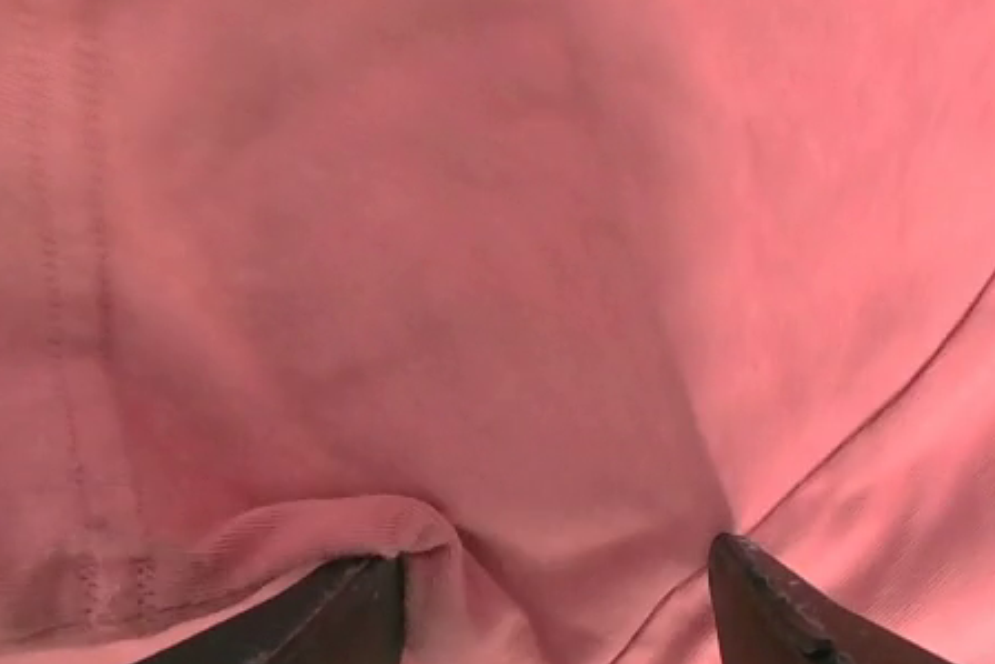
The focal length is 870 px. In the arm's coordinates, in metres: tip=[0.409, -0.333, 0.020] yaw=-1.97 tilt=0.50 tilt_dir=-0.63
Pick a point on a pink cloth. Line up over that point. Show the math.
Pink cloth: pixel (543, 245)
Going straight down, the gripper lands at: (556, 555)
Offset right in the image ≈ -0.002 m
Offset up in the image ≈ 0.053 m
Image right, in the arm's axes = (cos(yaw), sin(yaw)) = (cos(-1.97), sin(-1.97)) = (-0.389, -0.921)
Image up, in the arm's axes = (-sin(yaw), cos(yaw)) = (0.921, -0.389)
Move = offset right × image right + offset up × image up = -0.002 × (-0.389, -0.921) + 0.053 × (0.921, -0.389) = (0.050, -0.019) m
Target = tip + move = (0.409, -0.333) + (0.050, -0.019) = (0.459, -0.352) m
Length of the move = √(0.050² + (-0.019)²) = 0.053 m
Lined up before the move (within 0.02 m)? 0.053 ≥ 0.02, so no
